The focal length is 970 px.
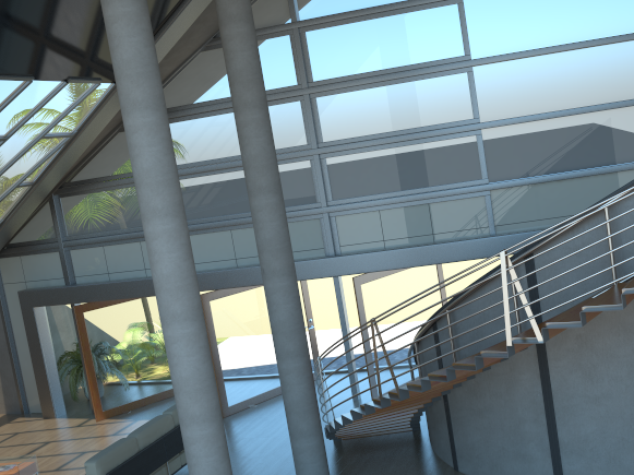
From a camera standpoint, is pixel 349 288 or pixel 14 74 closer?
pixel 14 74

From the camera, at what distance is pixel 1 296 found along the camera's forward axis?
17.8m

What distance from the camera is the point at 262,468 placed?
40.3 feet

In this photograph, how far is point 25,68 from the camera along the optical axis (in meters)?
11.8

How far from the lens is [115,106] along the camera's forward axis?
14621 mm

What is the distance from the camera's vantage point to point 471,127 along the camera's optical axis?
1381cm

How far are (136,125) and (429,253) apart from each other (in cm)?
650

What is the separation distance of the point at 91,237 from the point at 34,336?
7.02 feet

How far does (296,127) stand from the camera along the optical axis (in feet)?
48.1

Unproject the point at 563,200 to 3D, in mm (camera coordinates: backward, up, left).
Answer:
(-13681, 535, -3538)

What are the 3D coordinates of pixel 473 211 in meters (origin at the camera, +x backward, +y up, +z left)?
(-14.01, 0.38, -2.28)

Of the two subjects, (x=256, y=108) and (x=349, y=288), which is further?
(x=349, y=288)

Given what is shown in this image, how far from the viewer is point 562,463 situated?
30.7 ft

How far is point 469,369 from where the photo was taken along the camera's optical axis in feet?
27.4

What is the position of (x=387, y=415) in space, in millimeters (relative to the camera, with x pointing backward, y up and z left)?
(-10956, -2031, -809)

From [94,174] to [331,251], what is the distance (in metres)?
4.35

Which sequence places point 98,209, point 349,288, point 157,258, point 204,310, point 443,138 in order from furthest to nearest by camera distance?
point 349,288, point 98,209, point 204,310, point 443,138, point 157,258

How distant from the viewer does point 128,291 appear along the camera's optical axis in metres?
15.9

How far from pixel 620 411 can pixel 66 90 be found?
830 cm

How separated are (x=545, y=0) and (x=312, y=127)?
3810 millimetres

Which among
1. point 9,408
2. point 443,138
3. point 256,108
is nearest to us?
point 256,108

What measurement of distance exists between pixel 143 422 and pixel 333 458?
15.4 feet

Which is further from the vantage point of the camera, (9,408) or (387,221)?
(9,408)
